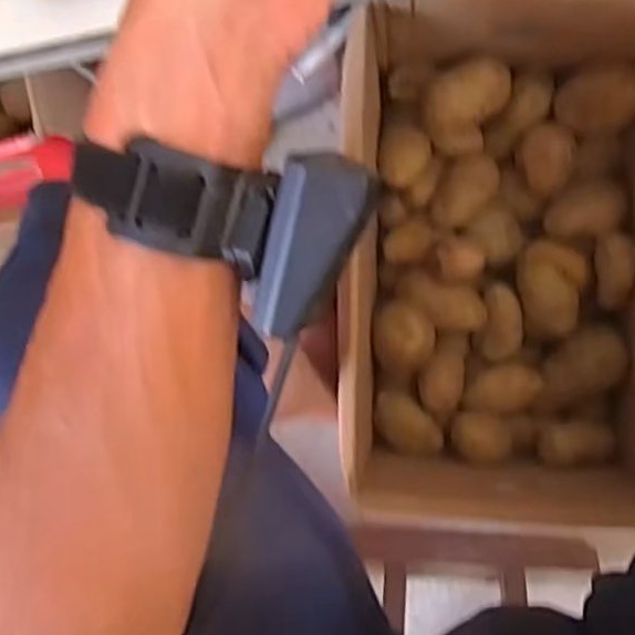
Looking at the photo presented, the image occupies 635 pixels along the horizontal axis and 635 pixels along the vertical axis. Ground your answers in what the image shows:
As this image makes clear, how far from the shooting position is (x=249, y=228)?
0.267 m

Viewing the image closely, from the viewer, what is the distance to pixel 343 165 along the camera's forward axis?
25.3 cm

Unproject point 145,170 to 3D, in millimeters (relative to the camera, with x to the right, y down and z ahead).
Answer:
(-57, -49, 250)

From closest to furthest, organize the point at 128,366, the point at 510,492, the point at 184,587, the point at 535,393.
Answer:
the point at 128,366 → the point at 184,587 → the point at 510,492 → the point at 535,393

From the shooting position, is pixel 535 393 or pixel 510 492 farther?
pixel 535 393

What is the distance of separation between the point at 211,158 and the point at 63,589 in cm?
16.7

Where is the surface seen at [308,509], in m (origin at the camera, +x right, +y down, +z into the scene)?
(-0.005, 0.103, 0.394)

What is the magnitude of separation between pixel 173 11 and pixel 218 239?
0.249ft

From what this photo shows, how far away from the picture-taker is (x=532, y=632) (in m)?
0.452

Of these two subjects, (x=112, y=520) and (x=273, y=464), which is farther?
(x=273, y=464)

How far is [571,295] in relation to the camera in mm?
668

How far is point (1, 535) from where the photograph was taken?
10.88 inches

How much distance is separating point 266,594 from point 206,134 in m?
0.232

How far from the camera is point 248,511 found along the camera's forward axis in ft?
1.172

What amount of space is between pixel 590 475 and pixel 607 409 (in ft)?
0.277

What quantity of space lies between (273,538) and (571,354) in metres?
0.419

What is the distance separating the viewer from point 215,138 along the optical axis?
0.258m

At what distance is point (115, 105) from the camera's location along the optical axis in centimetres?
24.8

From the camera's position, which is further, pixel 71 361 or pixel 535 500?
pixel 535 500

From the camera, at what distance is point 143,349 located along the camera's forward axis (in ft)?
0.877

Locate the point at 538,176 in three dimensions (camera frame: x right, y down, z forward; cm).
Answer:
(21.3, -13.6, 69.2)

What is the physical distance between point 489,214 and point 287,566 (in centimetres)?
44.2

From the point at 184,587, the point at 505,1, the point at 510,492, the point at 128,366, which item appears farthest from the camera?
the point at 510,492
